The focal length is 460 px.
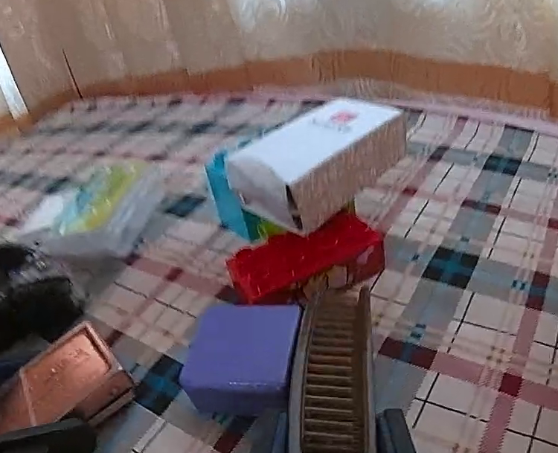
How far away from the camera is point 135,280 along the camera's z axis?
0.768 feet

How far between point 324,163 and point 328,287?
0.053 metres

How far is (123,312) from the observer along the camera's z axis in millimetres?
215

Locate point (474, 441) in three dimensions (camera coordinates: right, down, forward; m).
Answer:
(0.063, 0.068, 0.126)

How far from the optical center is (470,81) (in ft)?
1.085

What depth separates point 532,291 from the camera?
174mm

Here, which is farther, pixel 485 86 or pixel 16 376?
pixel 485 86

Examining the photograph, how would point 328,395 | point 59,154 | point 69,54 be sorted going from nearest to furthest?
point 328,395 < point 59,154 < point 69,54

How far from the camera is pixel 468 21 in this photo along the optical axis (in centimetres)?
30.0

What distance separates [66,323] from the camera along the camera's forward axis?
216mm

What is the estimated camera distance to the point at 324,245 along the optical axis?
0.628 ft

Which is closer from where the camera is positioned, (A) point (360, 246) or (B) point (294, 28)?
(A) point (360, 246)

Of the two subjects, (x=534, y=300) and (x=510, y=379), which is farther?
(x=534, y=300)

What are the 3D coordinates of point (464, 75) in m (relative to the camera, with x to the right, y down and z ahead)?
(0.143, -0.126, 0.331)

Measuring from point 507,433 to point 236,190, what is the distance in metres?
0.147

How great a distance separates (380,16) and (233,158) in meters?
0.252

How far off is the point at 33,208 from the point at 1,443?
0.898 ft

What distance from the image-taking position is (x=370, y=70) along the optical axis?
0.396m

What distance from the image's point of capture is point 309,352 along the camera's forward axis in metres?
0.125

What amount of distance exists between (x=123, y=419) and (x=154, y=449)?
0.073 feet

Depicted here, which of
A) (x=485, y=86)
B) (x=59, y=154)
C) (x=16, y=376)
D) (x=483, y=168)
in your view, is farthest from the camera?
(x=59, y=154)

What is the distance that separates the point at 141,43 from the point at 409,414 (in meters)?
0.498

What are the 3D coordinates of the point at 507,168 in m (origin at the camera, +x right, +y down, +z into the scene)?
(0.139, -0.040, 0.257)
